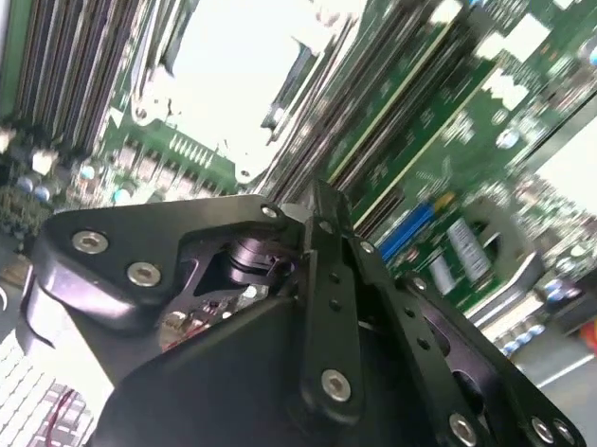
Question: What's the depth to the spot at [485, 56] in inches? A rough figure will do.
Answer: approximately 5 inches

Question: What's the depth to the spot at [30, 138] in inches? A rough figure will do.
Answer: approximately 7 inches

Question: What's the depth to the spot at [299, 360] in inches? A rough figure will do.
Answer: approximately 3 inches

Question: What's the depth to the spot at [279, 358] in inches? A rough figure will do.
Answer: approximately 3 inches

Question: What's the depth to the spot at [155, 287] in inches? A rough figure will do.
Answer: approximately 3 inches

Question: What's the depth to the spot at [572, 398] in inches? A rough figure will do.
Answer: approximately 8 inches

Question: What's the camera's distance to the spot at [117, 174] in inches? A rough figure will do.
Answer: approximately 8 inches

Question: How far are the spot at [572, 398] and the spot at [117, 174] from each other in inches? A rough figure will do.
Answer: approximately 11 inches

